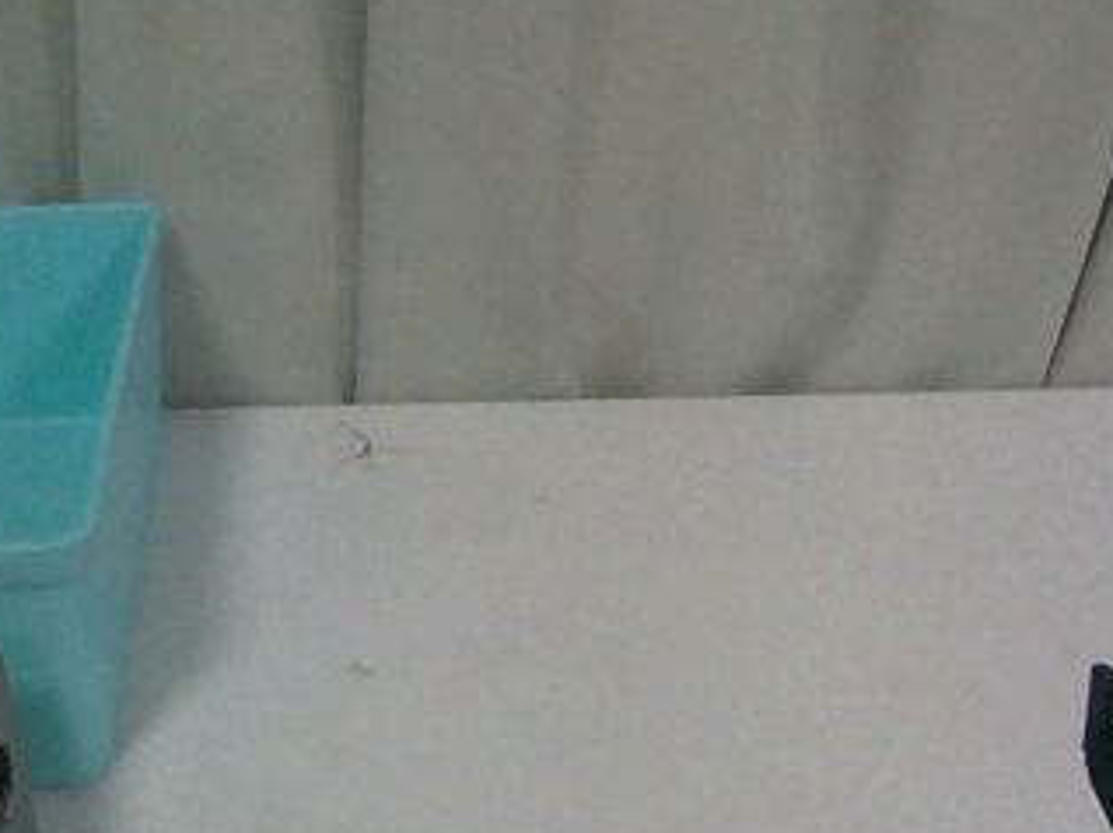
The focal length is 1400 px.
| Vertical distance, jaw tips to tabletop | 26.4 centimetres |
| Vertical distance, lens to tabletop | 33.6 centimetres |
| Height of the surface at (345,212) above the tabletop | 9.3 centimetres |
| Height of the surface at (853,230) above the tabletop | 8.1 centimetres |
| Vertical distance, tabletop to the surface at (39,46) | 16.5 centimetres |
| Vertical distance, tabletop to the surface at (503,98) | 14.6 centimetres |
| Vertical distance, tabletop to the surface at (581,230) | 8.4 centimetres |
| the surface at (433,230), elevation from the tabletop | 8.7 centimetres |
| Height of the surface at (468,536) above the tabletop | 0.0 centimetres |
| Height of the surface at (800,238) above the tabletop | 7.8 centimetres |
